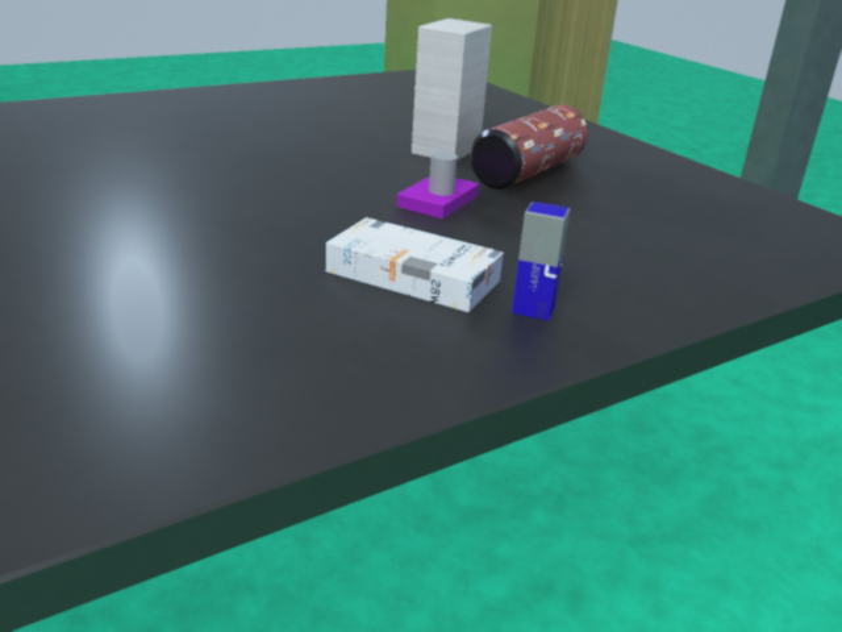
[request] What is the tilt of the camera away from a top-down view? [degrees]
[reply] 61 deg
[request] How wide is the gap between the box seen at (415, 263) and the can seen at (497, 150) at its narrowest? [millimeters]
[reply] 165mm
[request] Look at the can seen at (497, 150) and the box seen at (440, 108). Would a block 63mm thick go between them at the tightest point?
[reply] no
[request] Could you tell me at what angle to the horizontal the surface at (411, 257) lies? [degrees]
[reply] 1 deg
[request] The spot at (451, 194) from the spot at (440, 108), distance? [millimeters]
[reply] 131mm
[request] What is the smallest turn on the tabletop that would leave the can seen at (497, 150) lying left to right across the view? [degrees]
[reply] 53 deg
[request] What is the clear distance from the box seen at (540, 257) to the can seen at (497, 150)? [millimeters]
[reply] 199mm
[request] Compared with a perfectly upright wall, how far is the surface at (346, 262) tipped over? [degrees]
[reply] 0 deg
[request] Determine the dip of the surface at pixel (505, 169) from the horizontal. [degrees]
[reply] 90 deg
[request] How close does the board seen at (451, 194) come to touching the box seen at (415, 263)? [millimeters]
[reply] 83mm
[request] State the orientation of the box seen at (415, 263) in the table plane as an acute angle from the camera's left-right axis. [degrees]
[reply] 27 deg
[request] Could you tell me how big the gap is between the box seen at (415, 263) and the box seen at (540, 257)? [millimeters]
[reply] 21mm
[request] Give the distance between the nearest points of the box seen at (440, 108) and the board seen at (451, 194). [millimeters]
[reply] 68mm
